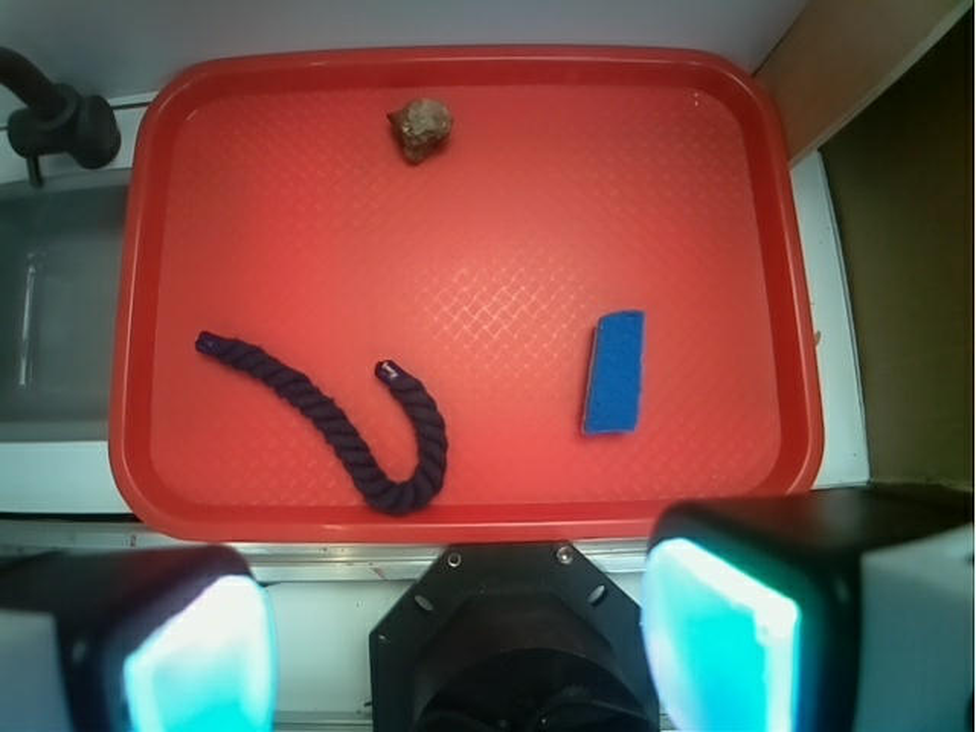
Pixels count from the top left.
Suppose the length of the rock minus the length of the red tray seen at (456, 458) came out above zero. Must something have gone wrong?
yes
Is the arm more likely to bump nearby things while moving the rock than while moving the red tray seen at (456, 458)?
no
